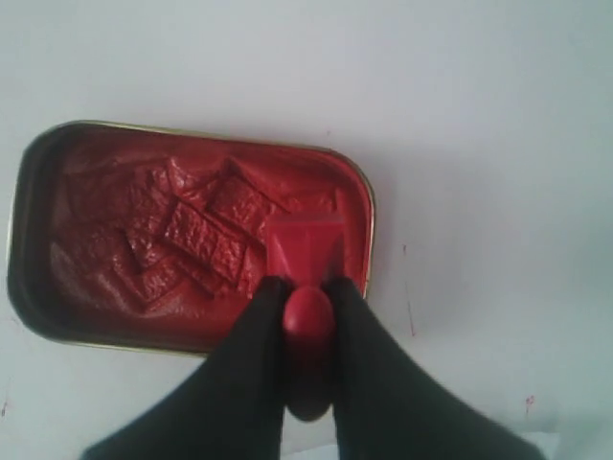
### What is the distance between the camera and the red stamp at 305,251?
Looks like 11.0 cm.

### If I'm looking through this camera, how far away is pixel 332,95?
20.0 cm or so.

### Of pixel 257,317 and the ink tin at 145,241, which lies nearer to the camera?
That would be pixel 257,317.

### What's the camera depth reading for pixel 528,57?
Estimated at 20.2 cm.

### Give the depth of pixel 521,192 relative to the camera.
19.9 cm from the camera.

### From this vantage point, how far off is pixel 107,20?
Looks like 20.0 cm.

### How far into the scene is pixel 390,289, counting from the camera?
The depth is 19.7 cm.

